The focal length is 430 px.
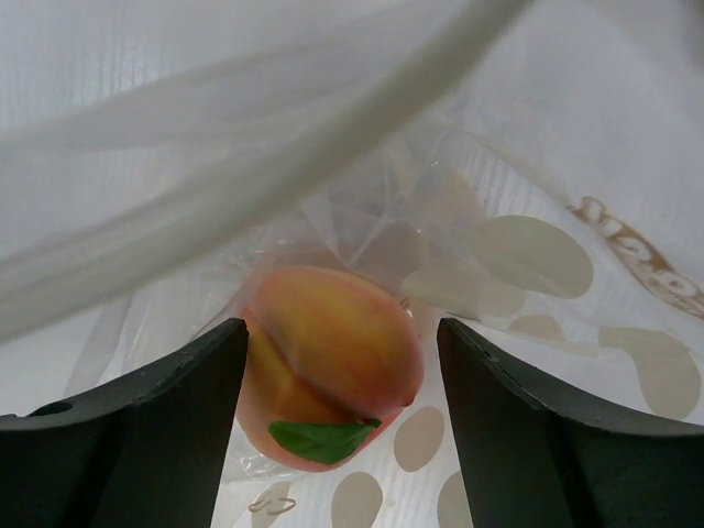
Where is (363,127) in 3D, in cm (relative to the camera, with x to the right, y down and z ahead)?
(0.5, -5.8, 17.8)

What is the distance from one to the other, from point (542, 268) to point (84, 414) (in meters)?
0.177

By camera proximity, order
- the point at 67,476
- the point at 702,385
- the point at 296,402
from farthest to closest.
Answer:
the point at 702,385 > the point at 296,402 > the point at 67,476

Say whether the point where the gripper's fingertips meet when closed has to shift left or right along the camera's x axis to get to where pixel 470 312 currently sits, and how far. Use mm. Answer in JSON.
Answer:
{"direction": "right", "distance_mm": 56}

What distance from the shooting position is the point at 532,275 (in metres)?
0.191

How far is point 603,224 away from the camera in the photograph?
7.18 inches

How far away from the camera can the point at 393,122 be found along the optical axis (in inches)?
6.95

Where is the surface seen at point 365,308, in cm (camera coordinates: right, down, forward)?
(0.5, 1.3, 14.0)

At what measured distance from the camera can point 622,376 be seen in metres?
0.201

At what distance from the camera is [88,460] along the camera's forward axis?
0.192ft

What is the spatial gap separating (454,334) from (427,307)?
2.31 inches

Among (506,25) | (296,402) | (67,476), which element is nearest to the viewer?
(67,476)

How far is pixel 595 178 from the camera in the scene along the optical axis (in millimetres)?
177

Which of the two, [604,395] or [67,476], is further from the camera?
[604,395]

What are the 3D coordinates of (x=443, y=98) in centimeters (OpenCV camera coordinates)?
(3.7, -6.8, 17.2)

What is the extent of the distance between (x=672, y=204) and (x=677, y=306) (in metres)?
0.047

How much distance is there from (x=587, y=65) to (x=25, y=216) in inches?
9.71

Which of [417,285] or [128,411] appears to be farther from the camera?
[417,285]

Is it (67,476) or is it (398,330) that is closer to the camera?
(67,476)

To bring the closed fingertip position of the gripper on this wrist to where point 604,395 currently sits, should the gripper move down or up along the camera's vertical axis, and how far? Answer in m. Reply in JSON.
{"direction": "down", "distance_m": 0.041}

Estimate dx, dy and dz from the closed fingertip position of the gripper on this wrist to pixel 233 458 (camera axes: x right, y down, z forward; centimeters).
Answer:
(-4.8, 6.4, 4.0)

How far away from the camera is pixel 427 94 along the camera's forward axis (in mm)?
172

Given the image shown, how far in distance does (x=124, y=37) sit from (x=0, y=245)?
0.110 meters

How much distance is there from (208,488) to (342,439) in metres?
0.040

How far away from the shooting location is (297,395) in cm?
13.0

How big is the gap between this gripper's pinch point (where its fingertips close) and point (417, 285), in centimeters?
5.1

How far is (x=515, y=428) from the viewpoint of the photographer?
3.27 inches
